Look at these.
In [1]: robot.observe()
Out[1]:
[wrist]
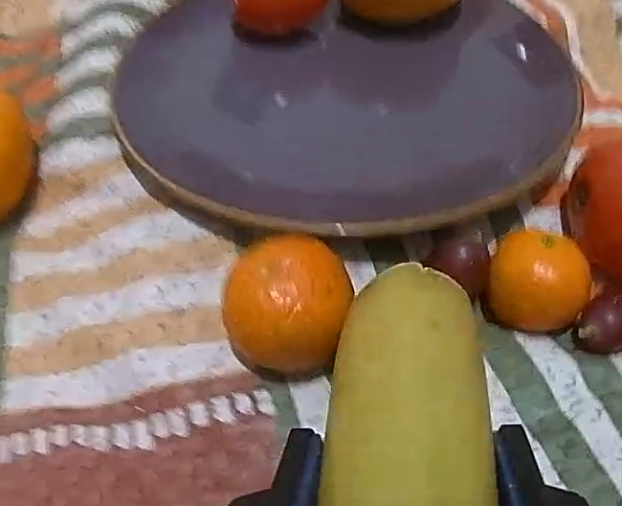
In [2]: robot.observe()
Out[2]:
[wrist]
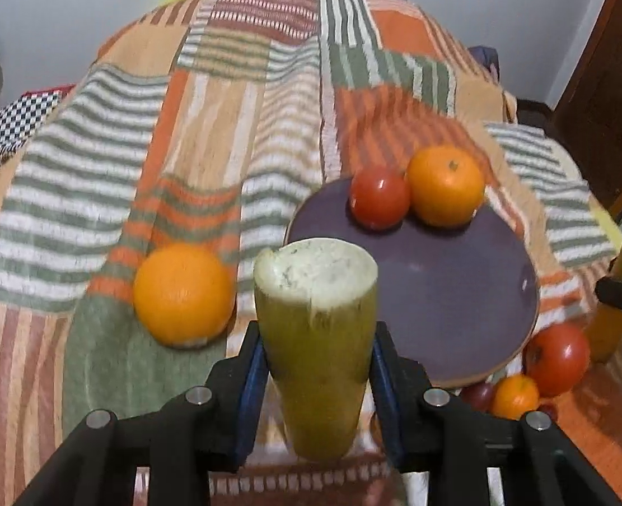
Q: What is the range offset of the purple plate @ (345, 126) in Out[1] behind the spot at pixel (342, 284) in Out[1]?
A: Around 6.6 cm deeper.
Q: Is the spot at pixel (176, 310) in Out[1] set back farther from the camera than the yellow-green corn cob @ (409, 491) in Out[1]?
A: yes
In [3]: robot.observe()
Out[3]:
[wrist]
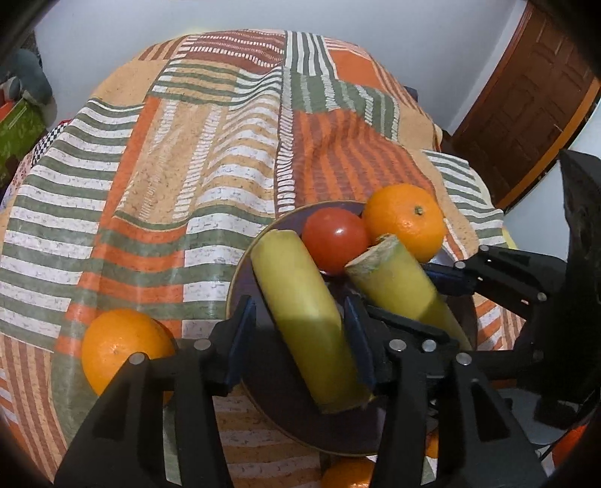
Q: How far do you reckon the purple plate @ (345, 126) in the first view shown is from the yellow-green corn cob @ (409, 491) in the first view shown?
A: Straight line: 16.4 cm.
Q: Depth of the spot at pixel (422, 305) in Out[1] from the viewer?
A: The depth is 12.7 cm.
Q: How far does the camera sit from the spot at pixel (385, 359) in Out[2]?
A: Estimated at 9.7 cm.
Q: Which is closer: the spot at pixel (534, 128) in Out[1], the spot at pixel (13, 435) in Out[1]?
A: the spot at pixel (13, 435) in Out[1]
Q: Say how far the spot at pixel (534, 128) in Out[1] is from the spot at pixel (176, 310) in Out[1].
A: Straight line: 14.6 cm.
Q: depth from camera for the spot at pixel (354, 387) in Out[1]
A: The spot at pixel (354, 387) in Out[1] sits about 11.6 cm away.
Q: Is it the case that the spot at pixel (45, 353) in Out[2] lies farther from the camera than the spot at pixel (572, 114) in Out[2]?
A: no
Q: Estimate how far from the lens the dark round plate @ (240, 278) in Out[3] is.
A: Around 14.0 cm.
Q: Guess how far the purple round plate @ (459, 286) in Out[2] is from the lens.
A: 23.7 cm.
